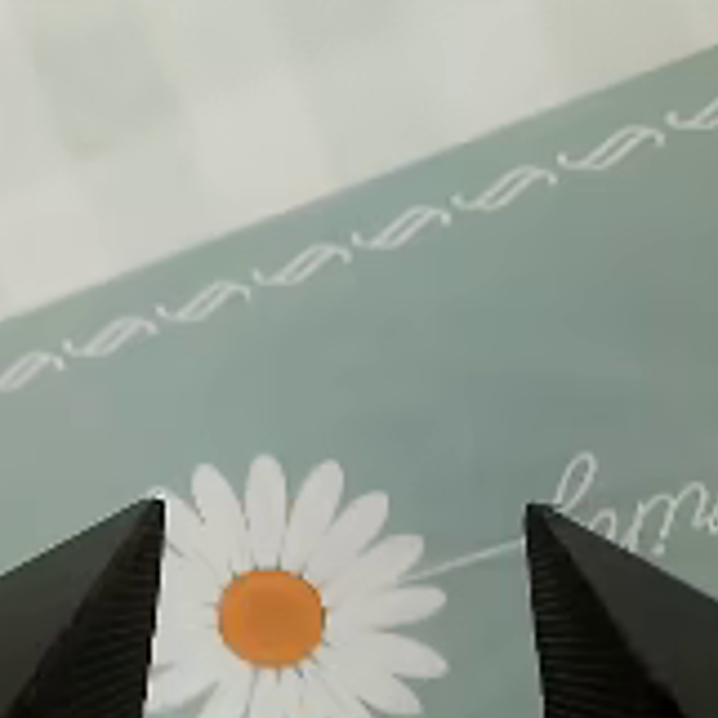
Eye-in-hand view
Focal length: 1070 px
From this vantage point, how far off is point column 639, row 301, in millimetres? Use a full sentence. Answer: From where the picture was taken, point column 639, row 301 is about 338 millimetres away.
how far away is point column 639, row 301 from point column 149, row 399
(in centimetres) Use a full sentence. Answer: The 3D distance between point column 149, row 399 and point column 639, row 301 comes to 16.4 centimetres.
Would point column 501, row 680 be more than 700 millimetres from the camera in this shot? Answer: no
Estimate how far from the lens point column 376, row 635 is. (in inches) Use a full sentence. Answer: In this image, the depth of point column 376, row 635 is roughly 14.4 inches.
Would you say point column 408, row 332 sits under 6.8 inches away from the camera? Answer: no
